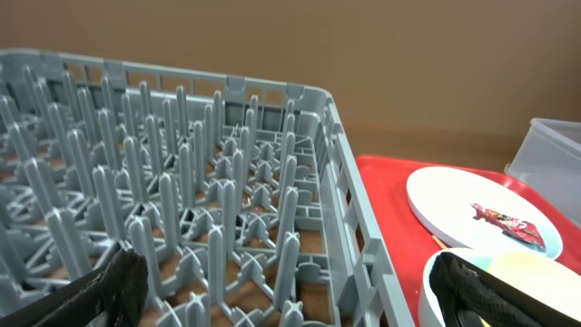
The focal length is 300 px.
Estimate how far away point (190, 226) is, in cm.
30.1
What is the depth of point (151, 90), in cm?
46.4
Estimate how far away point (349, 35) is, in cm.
55.2
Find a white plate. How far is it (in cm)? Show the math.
Position in the image: (445, 187)
Opposite edges: (409, 201), (547, 219)
Size in the image = sqrt((547 - 409)^2 + (219 - 201)^2) = 139 px
True size: about 18.6 cm
Distance from the camera = focal length * true size / size in the image = 300 * 18.6 / 139 = 40.1 cm
